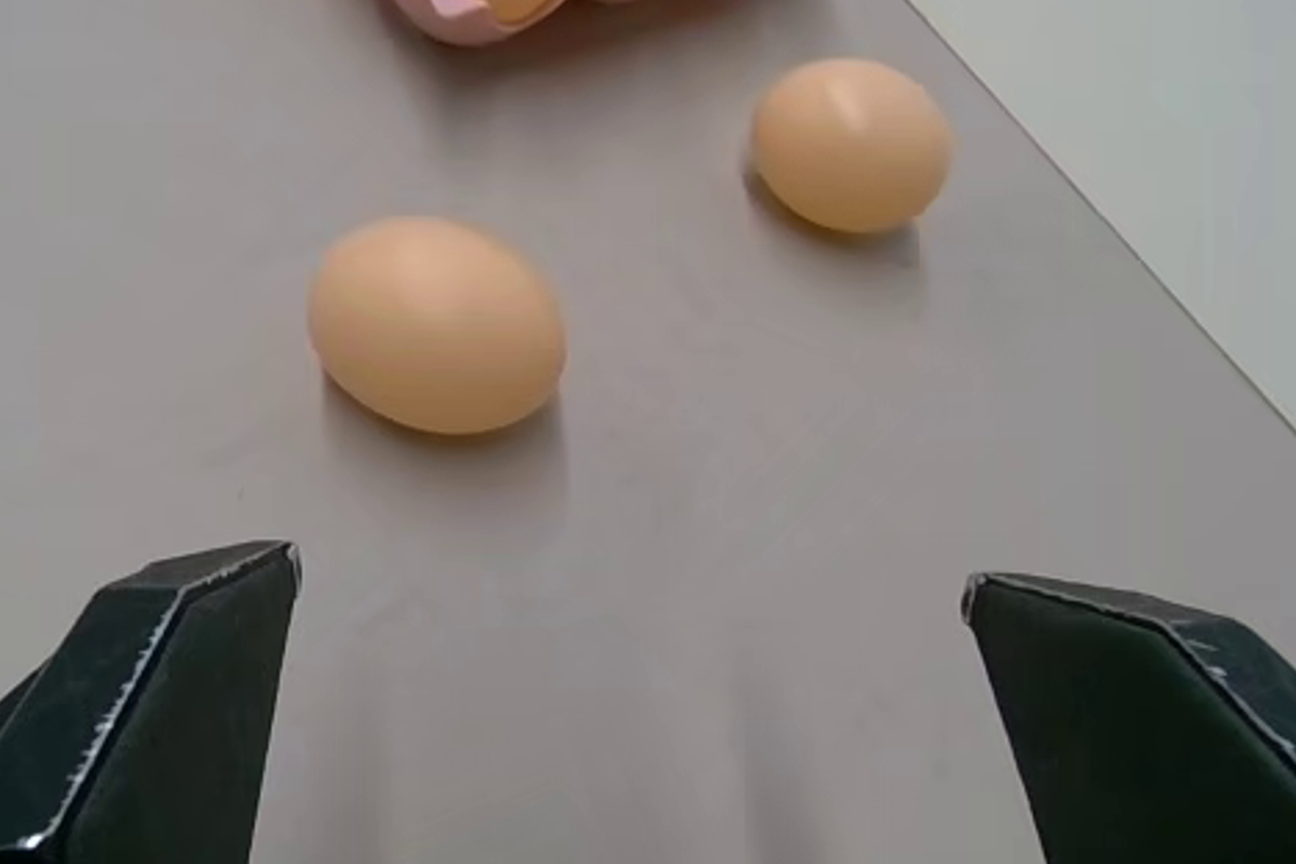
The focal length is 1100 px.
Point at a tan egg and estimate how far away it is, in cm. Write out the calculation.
Pixel: (851, 145)
Opposite edges: (784, 76), (919, 211)
Span in the image = √((919 − 784)² + (211 − 76)²) = 191 px
Actual span ≈ 4.5 cm
Distance from the camera = focal length × actual span ÷ span in the image = 1100 × 4.5 ÷ 191 = 25.9 cm
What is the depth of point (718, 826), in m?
0.200
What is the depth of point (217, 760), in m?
0.079
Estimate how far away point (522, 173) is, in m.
0.268
